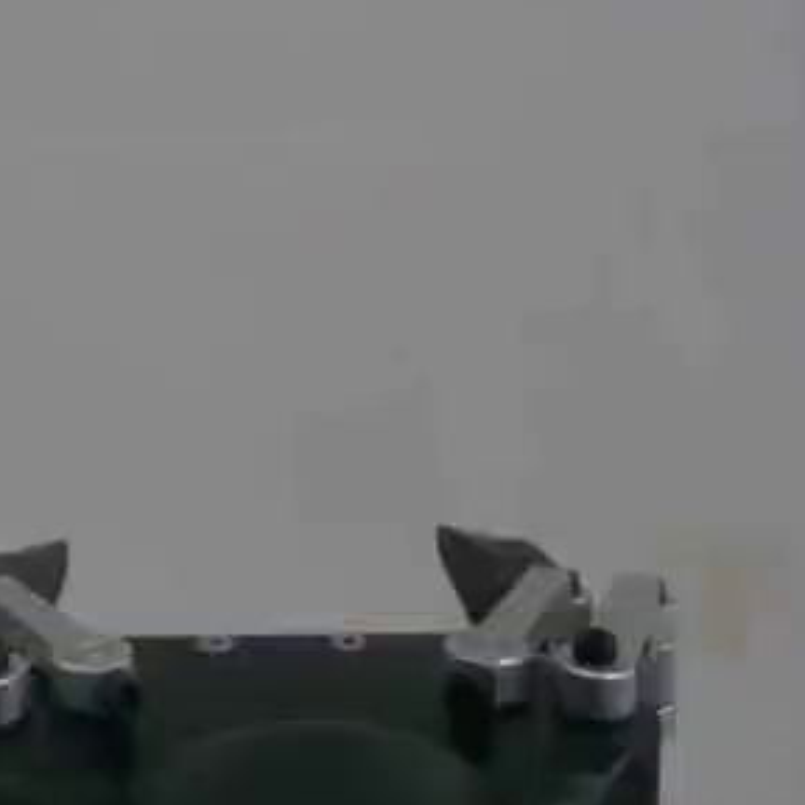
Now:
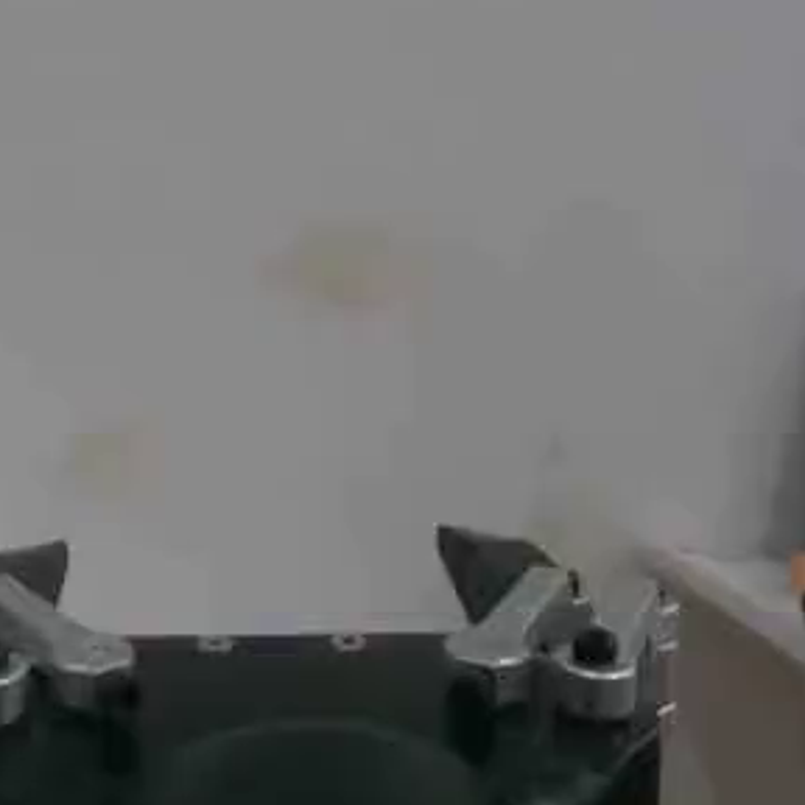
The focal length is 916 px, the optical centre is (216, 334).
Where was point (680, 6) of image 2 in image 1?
out of view
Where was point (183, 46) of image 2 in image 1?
[502, 290]
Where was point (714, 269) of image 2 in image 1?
out of view
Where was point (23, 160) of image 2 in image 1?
[296, 423]
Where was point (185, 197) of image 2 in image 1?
[500, 480]
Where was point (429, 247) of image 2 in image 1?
out of view
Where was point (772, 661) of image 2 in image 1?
out of view
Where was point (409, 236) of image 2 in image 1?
out of view
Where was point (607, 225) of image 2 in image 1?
out of view
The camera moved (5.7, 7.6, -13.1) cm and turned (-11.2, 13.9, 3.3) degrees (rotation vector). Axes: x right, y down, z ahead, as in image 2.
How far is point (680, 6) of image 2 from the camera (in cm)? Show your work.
In image 1: out of view, so can't triangulate
Depth ~ 71.5 cm
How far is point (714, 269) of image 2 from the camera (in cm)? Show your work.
In image 1: out of view, so can't triangulate
Depth ~ 73.4 cm
